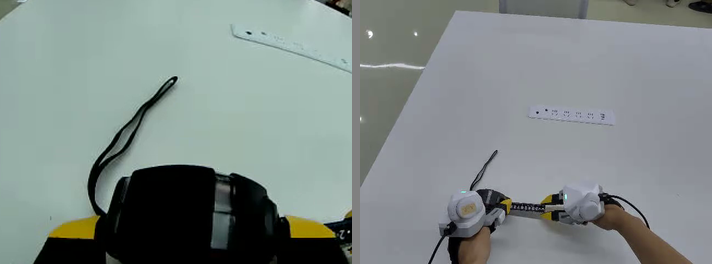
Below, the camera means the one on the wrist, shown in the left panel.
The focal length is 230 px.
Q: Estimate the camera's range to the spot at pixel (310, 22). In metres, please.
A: about 0.523 metres
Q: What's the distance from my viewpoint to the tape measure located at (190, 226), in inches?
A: about 3.3 inches
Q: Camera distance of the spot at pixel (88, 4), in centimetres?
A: about 38.0 centimetres
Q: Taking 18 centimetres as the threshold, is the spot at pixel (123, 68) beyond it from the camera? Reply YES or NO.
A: YES
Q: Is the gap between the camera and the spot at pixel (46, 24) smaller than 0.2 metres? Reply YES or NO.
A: NO
